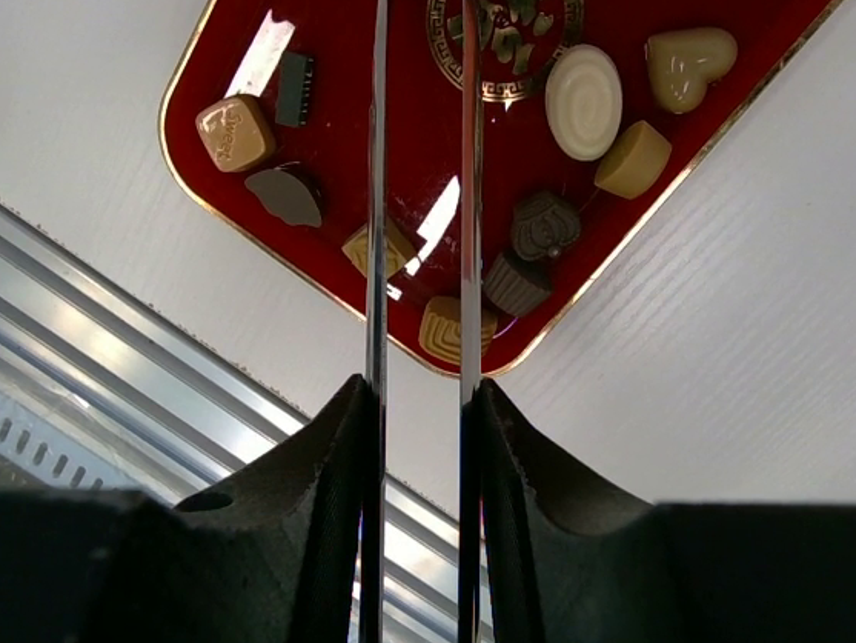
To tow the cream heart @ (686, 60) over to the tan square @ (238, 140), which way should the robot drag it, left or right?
left

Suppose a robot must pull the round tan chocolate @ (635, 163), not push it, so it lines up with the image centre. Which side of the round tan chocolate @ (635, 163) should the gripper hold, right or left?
left

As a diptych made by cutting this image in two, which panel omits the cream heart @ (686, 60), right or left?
left

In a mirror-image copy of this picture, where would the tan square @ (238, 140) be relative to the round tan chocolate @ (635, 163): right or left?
right

